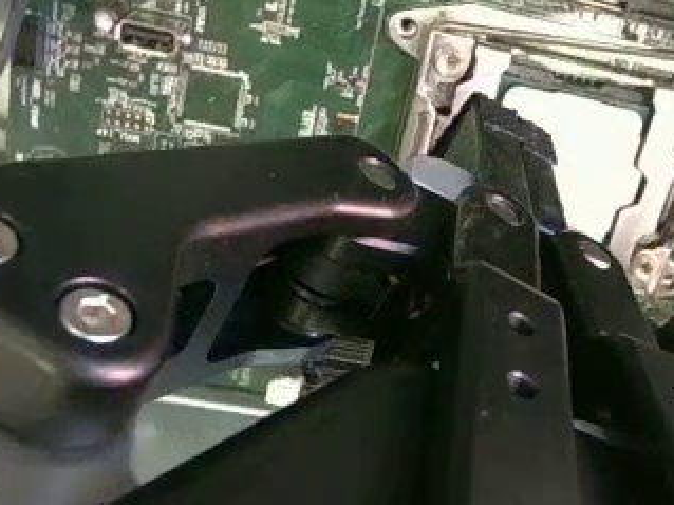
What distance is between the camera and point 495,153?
0.150 metres

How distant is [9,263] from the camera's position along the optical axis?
0.076 m

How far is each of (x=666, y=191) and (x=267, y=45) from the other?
117 mm

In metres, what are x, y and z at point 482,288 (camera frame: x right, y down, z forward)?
(0.017, 0.004, 0.098)

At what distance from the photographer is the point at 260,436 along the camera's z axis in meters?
0.078

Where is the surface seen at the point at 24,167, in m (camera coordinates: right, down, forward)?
(-0.031, -0.009, 0.087)

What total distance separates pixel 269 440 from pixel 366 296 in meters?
0.041

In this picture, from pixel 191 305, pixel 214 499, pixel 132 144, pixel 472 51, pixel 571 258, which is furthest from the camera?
pixel 132 144

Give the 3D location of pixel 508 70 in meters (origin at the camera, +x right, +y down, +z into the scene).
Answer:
(0.045, -0.048, 0.215)

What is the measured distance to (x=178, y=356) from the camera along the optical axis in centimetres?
10.0

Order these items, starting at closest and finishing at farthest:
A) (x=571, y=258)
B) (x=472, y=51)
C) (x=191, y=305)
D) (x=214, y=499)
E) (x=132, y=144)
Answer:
(x=214, y=499), (x=191, y=305), (x=571, y=258), (x=472, y=51), (x=132, y=144)

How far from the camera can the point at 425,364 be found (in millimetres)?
94

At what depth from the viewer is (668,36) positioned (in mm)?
212

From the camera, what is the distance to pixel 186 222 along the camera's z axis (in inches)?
3.56

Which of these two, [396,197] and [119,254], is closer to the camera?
[119,254]

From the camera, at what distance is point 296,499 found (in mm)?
72

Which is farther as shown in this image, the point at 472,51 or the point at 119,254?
the point at 472,51

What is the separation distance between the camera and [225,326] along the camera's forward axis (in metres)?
0.111

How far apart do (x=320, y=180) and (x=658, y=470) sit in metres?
0.053

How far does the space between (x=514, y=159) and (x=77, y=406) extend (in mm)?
102

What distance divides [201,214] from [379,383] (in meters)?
0.026

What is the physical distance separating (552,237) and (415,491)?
2.72 inches

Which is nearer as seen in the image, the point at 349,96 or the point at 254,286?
the point at 254,286
